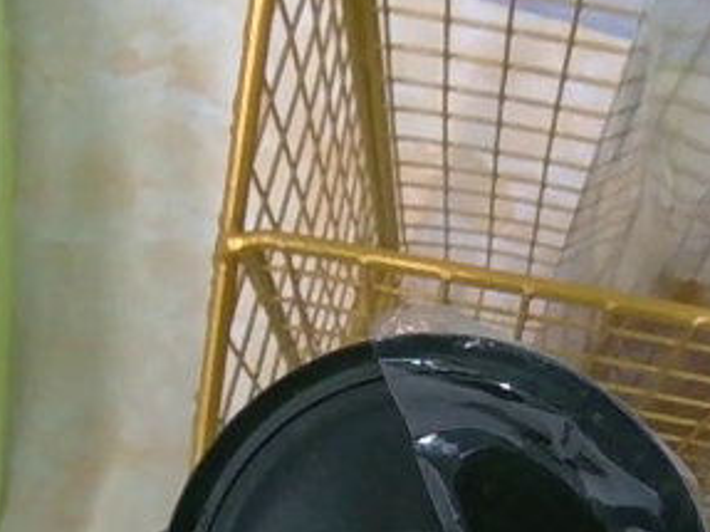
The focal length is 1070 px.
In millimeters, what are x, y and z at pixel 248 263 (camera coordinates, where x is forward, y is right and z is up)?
(180, -17, 0)

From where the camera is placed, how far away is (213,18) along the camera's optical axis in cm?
43.4

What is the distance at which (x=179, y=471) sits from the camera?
365 millimetres

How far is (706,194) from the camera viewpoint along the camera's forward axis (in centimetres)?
14.9

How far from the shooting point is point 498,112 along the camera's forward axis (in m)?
0.39

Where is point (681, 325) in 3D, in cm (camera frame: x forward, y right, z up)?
(16.8, 5.3, -0.9)

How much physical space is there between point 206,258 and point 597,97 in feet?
0.52

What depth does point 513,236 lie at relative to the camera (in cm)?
38.3

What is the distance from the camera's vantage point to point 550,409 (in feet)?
0.37

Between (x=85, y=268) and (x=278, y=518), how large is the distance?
297mm

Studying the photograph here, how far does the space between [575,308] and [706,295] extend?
0.83 inches

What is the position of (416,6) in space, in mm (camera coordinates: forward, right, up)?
(428, 26, 99)

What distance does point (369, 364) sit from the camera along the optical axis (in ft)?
0.38

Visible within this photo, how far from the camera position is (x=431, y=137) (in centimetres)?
40.7

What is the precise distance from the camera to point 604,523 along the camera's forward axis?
0.358 feet
